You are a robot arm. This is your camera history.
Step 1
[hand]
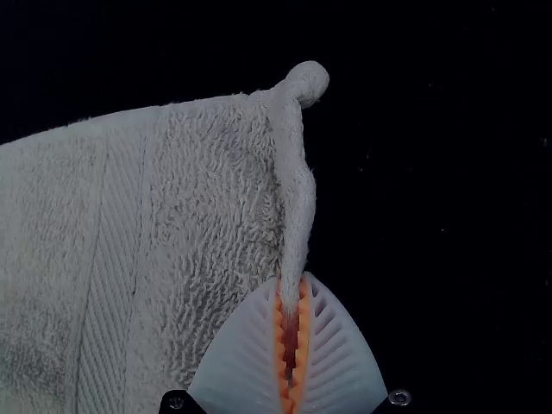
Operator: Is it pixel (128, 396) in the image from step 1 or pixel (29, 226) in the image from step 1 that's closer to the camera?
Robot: pixel (128, 396) in the image from step 1
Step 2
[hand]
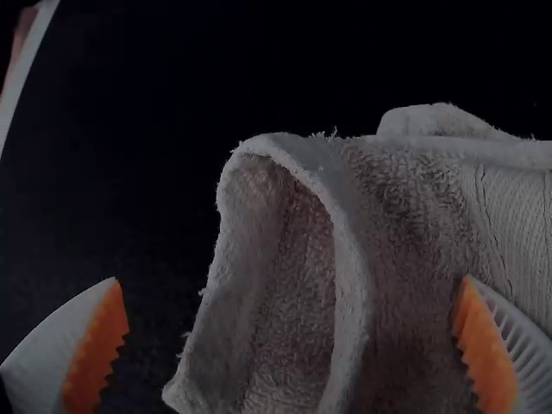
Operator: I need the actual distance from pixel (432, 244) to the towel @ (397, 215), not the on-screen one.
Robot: 0.6 in
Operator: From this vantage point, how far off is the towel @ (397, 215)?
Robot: 5.4 in
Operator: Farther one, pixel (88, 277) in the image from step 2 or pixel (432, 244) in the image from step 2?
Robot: pixel (88, 277) in the image from step 2
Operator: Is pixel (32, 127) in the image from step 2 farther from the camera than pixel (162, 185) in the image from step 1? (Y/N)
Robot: Y
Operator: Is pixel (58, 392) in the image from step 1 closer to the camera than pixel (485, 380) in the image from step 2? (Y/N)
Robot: N
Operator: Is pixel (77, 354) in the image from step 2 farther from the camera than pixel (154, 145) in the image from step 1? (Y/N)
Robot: N
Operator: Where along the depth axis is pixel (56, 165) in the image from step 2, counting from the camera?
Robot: 13.9 in
